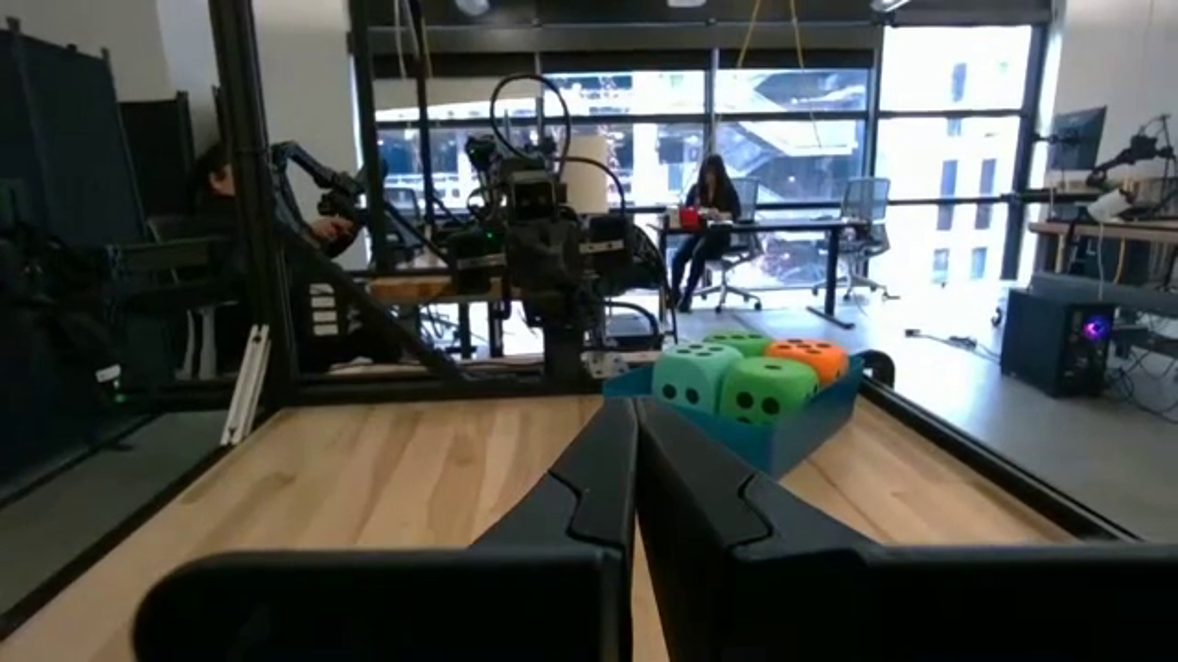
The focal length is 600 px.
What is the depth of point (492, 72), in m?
4.60
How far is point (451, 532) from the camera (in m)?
0.47
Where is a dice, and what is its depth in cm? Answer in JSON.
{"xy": [692, 365], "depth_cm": 61.5}
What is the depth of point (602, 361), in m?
0.79
